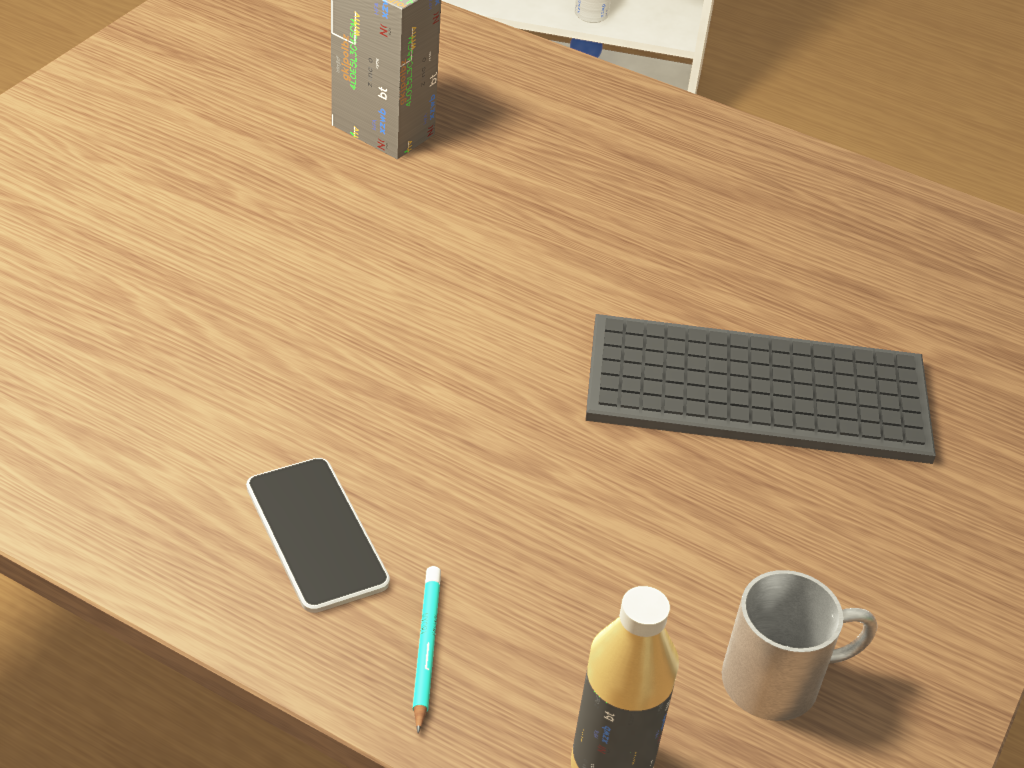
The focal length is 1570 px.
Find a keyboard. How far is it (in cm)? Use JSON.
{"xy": [760, 388], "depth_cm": 137.9}
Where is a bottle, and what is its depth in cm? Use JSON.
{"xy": [627, 686], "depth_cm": 100.2}
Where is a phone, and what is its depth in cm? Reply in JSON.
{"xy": [317, 535], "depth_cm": 123.1}
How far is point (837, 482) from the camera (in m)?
1.327
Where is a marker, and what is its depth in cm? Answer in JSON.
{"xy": [426, 645], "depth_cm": 115.9}
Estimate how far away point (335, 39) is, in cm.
157.0
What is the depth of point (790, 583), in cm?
114.8
